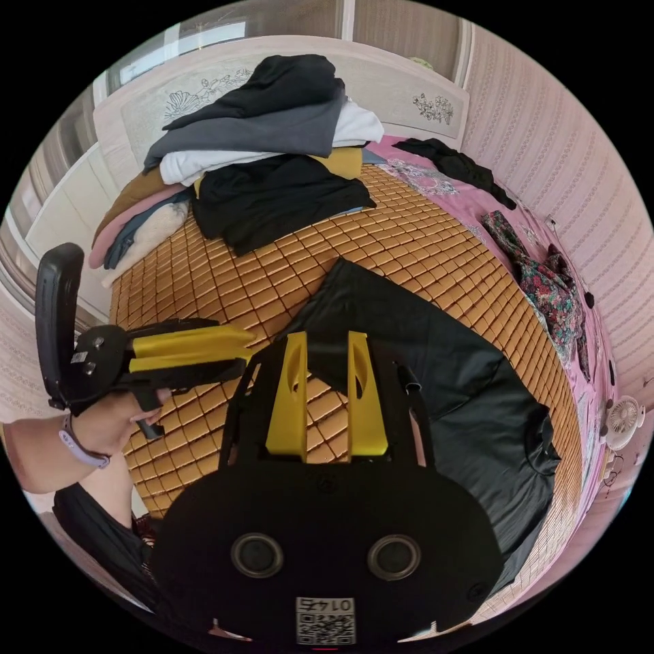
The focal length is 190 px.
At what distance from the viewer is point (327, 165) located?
0.938 feet

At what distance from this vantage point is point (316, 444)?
0.175 metres

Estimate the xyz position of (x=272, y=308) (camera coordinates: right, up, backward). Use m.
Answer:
(-0.068, 0.032, -0.238)

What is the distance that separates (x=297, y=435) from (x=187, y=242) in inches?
16.51

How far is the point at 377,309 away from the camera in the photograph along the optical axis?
0.782 ft

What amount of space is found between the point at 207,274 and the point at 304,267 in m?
0.155

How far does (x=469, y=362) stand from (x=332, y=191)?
39.7 cm

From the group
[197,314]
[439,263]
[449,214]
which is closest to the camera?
[197,314]

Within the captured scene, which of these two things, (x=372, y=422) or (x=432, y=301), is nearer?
(x=372, y=422)

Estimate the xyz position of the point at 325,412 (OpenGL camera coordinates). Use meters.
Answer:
(0.000, -0.081, -0.189)

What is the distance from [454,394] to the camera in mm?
206

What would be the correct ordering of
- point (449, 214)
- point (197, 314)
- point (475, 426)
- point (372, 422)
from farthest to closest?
point (449, 214) > point (197, 314) > point (475, 426) > point (372, 422)

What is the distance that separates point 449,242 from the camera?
1.073ft

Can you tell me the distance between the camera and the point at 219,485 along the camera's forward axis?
0.041m

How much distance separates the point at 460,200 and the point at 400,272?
0.526 m

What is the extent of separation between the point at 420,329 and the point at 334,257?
0.538 feet

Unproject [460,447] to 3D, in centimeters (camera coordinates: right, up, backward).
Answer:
(16.6, -13.9, -17.5)

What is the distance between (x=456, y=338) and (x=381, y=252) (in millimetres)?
179

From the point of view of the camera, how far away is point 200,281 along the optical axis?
9.97 inches

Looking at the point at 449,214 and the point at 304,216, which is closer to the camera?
the point at 304,216

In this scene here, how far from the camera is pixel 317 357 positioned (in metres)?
0.216

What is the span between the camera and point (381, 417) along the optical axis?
67mm
